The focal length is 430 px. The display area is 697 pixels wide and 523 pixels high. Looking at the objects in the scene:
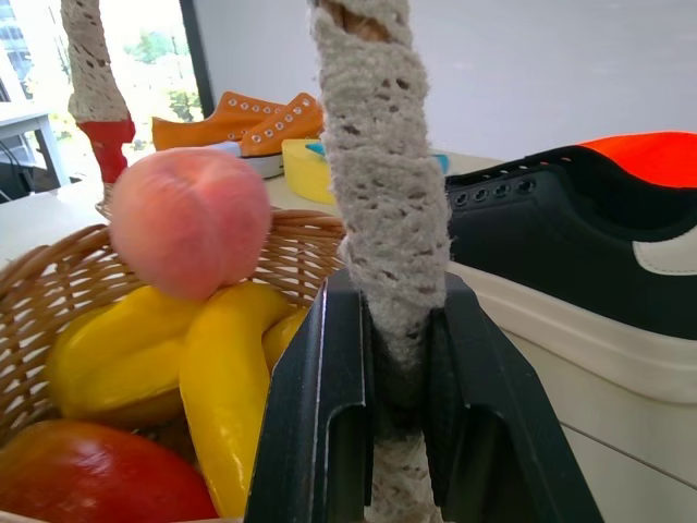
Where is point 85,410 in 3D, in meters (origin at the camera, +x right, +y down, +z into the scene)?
(-0.116, 0.067, 0.191)

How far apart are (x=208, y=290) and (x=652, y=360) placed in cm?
23.9

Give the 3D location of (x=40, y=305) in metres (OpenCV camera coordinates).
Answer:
(-0.142, 0.021, 0.200)

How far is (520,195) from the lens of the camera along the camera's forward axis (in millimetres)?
250

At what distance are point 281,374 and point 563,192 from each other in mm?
223

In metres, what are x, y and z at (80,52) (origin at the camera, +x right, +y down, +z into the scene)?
(-0.122, -0.097, 0.198)

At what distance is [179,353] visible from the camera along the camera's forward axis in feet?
0.69

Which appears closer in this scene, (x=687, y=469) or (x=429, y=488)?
(x=429, y=488)

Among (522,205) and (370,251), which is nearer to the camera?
(370,251)

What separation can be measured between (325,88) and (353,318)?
0.04 meters

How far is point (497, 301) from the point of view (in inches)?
10.96

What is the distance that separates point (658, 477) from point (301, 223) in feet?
0.71

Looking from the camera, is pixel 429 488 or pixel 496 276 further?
pixel 496 276

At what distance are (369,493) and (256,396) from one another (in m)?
0.12

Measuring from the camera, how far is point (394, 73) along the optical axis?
0.210 feet

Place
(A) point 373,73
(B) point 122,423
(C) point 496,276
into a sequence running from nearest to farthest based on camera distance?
(A) point 373,73
(B) point 122,423
(C) point 496,276

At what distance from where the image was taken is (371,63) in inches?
2.51

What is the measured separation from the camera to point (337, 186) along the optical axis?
68mm

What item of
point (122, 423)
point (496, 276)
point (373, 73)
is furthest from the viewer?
point (496, 276)

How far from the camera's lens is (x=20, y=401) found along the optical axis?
19.0cm

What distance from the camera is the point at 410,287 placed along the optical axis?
67mm

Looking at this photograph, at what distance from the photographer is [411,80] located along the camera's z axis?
6.5 centimetres

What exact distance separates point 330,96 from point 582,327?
0.776ft
